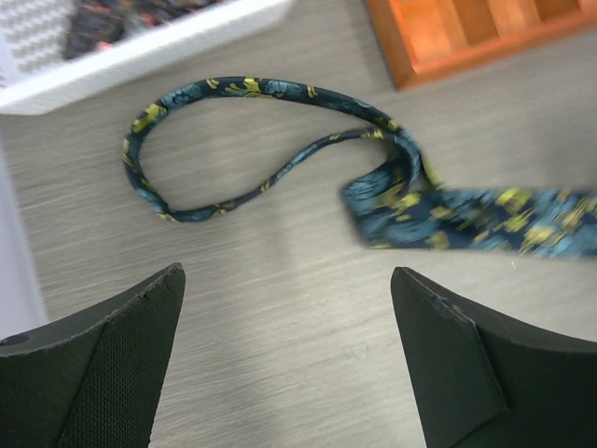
**What distance is the surface at 272,183 from the camera at (inches)? Round it.**
About 14 inches

**I want to know how far the surface at 471,288 is from the camera. [inches] Round it.**
About 15 inches

**Estimate how far the surface at 215,99 lies from the surface at 149,307 in the physical scene. [inches] Round it.**
About 12 inches

**What's the distance from my viewpoint to the surface at 124,261 (inches)? Round it.**
About 14 inches

